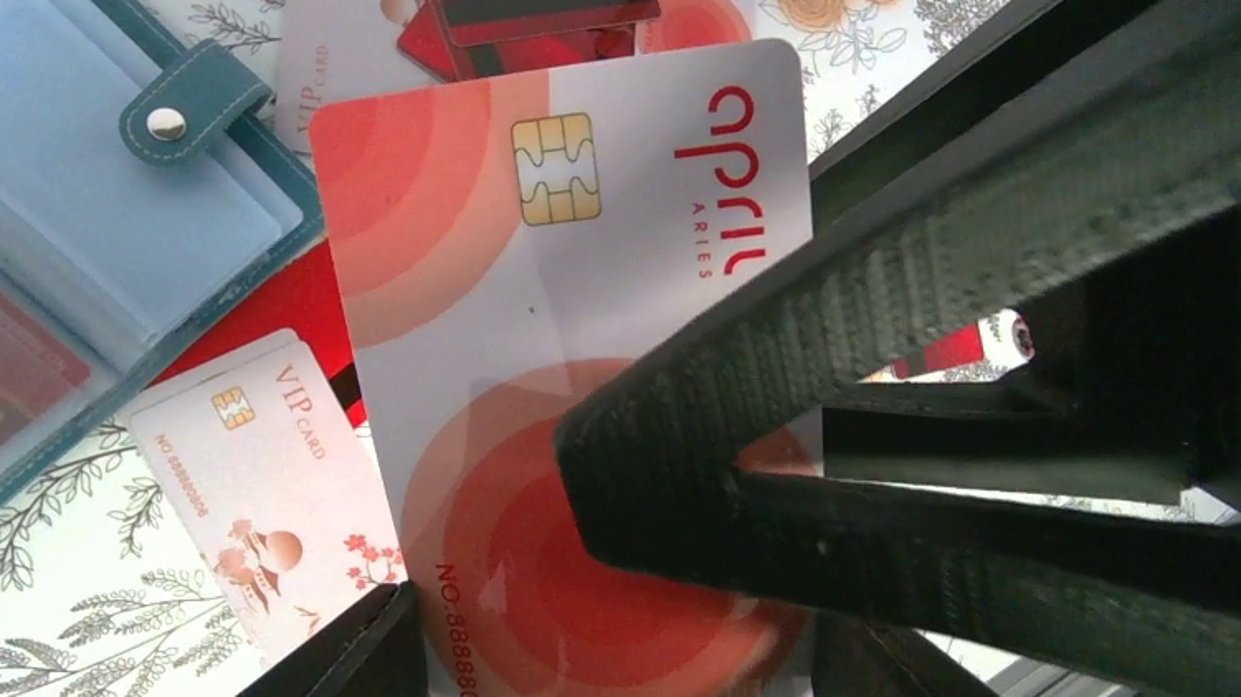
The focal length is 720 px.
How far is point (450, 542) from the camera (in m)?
0.089
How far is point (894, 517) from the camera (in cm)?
6.1
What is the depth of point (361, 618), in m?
0.080
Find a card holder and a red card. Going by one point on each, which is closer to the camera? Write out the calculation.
Card holder: pixel (108, 187), depth ≈ 19.9 cm
Red card: pixel (506, 5), depth ≈ 26.0 cm
Depths: 19.9 < 26.0
Closer: card holder
